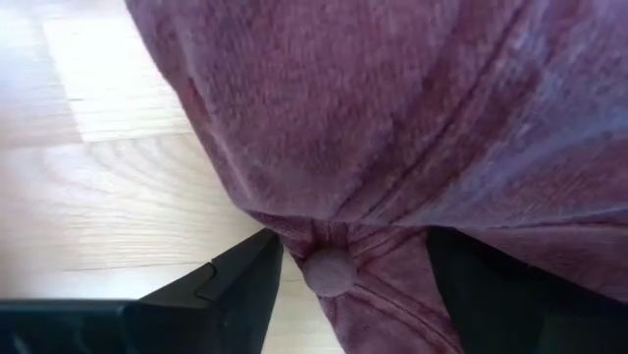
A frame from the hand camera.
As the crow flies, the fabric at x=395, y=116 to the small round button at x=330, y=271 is 54 millimetres.
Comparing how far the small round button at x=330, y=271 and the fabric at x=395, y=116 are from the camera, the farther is the small round button.
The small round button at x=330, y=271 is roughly 16 millimetres across.
